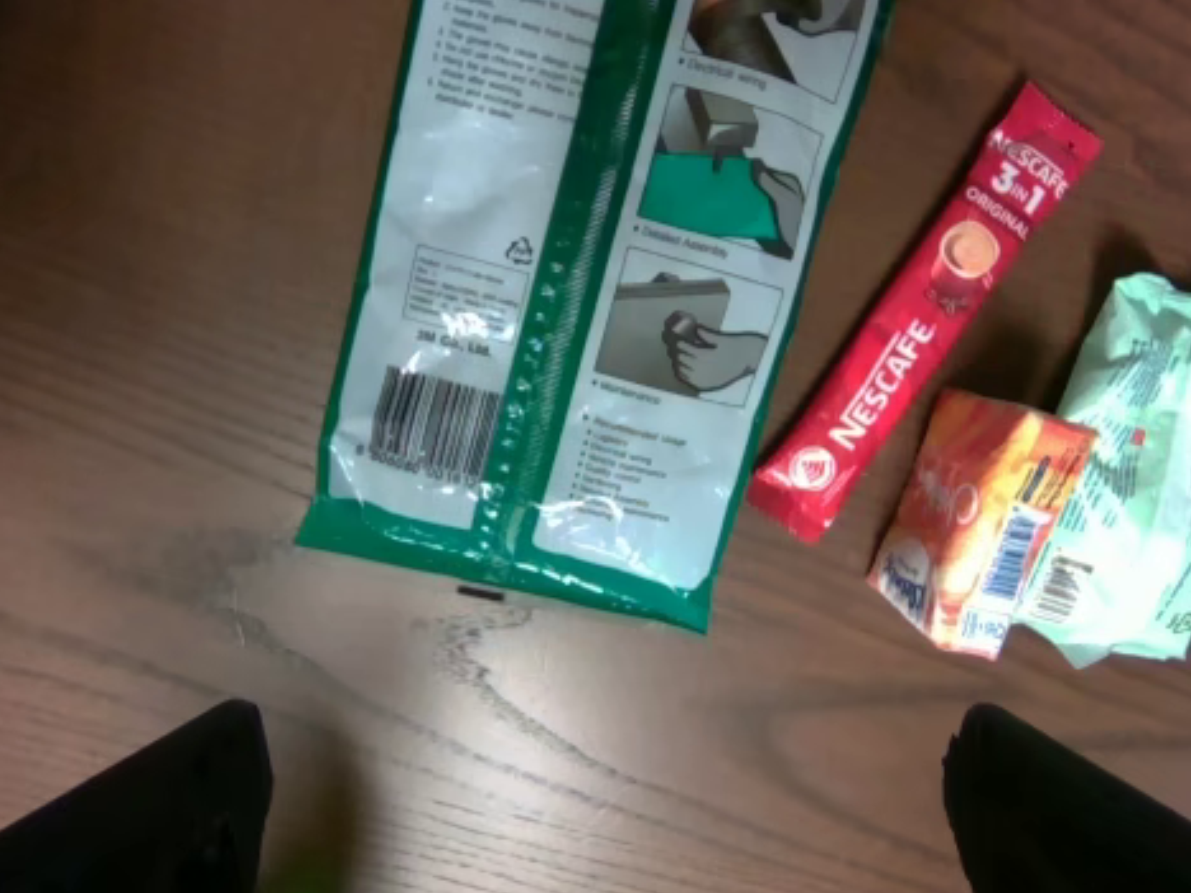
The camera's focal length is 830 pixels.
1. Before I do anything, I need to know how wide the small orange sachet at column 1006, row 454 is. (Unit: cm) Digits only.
4.6
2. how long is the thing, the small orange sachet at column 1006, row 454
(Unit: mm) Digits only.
71
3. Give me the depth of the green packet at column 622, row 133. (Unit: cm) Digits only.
23.9
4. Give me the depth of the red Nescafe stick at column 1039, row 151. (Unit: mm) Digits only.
253
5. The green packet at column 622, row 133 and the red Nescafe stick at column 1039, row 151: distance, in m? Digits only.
0.130
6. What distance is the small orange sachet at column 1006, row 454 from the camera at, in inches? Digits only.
9.1
